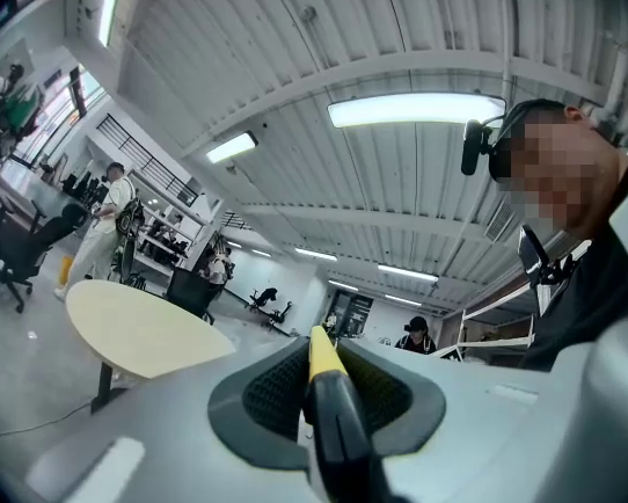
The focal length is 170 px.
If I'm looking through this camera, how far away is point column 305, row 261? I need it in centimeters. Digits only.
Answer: 604.2
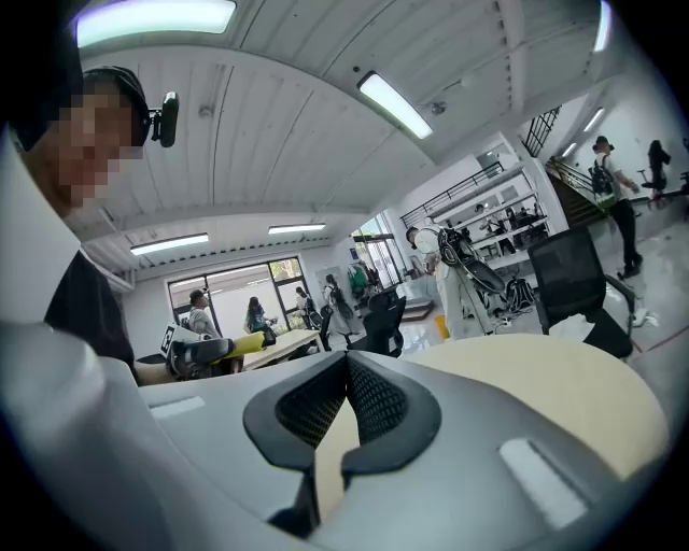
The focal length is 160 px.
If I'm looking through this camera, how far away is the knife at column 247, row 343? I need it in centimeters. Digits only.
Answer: 19.8
